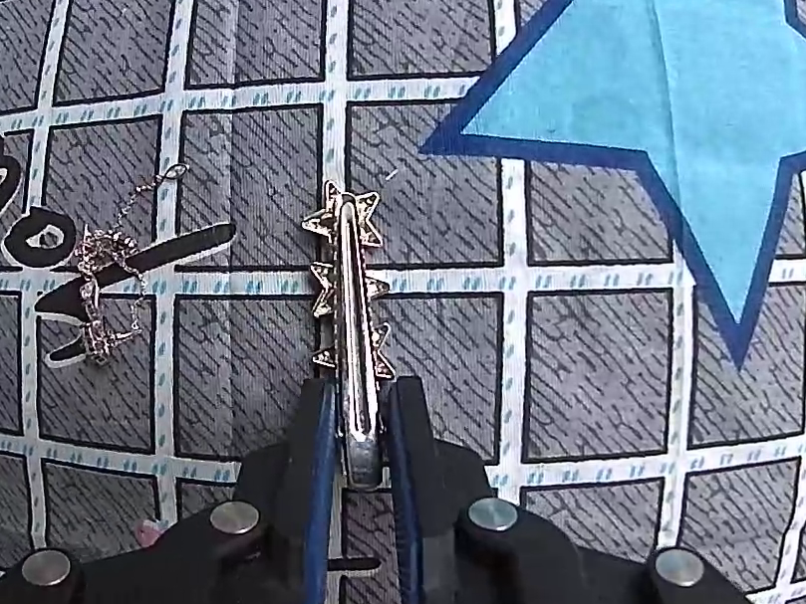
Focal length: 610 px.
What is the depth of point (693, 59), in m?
0.125
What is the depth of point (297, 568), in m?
0.073
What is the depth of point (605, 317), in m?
0.122
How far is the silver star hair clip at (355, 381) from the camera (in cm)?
12.8
